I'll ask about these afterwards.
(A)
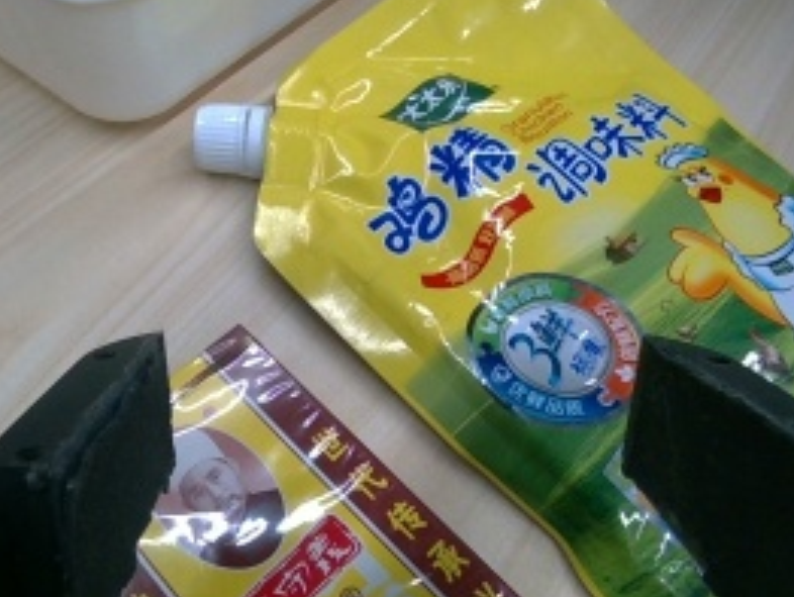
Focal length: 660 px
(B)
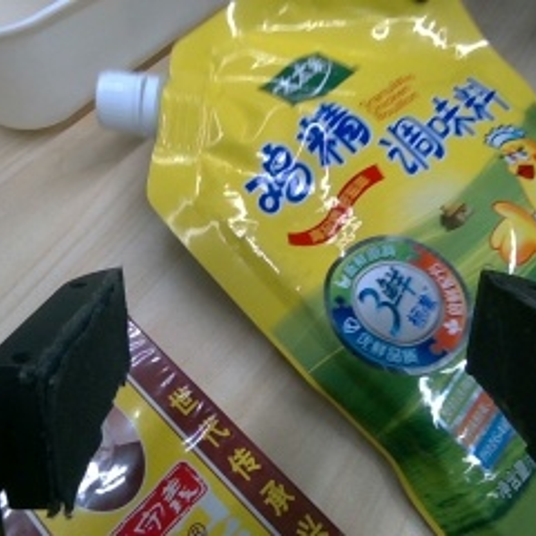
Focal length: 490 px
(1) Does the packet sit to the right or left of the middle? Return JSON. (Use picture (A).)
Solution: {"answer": "right"}
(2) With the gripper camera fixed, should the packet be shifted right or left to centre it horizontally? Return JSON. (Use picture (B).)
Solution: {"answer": "right"}
